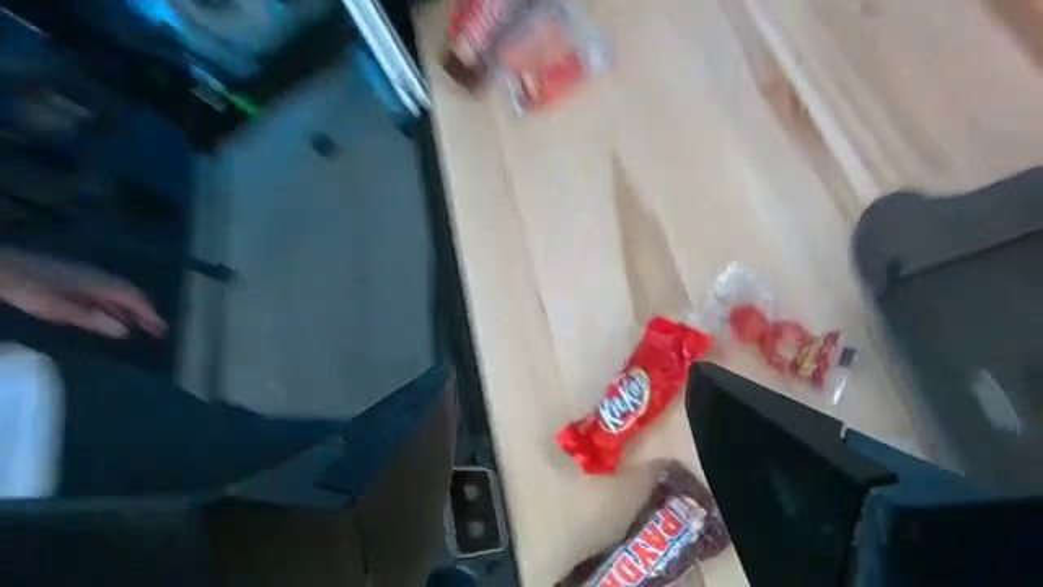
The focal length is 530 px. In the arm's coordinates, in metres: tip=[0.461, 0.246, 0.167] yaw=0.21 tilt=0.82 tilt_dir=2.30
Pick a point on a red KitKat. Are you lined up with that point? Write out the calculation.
Red KitKat: pixel (628, 401)
Where the gripper would land, going straight down: (724, 438)
Offset right in the picture ≈ -0.039 m
Offset up in the picture ≈ 0.018 m
Picture right, in the arm's axes = (cos(yaw), sin(yaw)) = (cos(0.21), sin(0.21)) = (0.978, 0.208)
Picture up, in the arm's axes = (-sin(yaw), cos(yaw)) = (-0.208, 0.978)
Move = offset right × picture right + offset up × picture up = -0.039 × (0.978, 0.208) + 0.018 × (-0.208, 0.978) = (-0.042, 0.009) m
New position = tip + move = (0.461, 0.246) + (-0.042, 0.009) = (0.419, 0.255) m
Distance to move = √((-0.042)² + 0.009²) = 0.043 m
Lined up (within 0.02 m)? 0.043 ≥ 0.02, so no
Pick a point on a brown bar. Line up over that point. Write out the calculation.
Brown bar: pixel (647, 543)
Where the gripper would land, going straight down: (724, 438)
Offset right in the picture ≈ -0.034 m
Offset up in the picture ≈ -0.045 m
Picture right, in the arm's axes = (cos(yaw), sin(yaw)) = (cos(0.21), sin(0.21)) = (0.978, 0.208)
Picture up, in the arm's axes = (-sin(yaw), cos(yaw)) = (-0.208, 0.978)
Move = offset right × picture right + offset up × picture up = -0.034 × (0.978, 0.208) + (-0.045) × (-0.208, 0.978) = (-0.024, -0.051) m
New position = tip + move = (0.461, 0.246) + (-0.024, -0.051) = (0.437, 0.195) m
Distance to move = √((-0.024)² + (-0.051)²) = 0.056 m
Lined up already (within 0.02 m)? 0.056 ≥ 0.02, so no
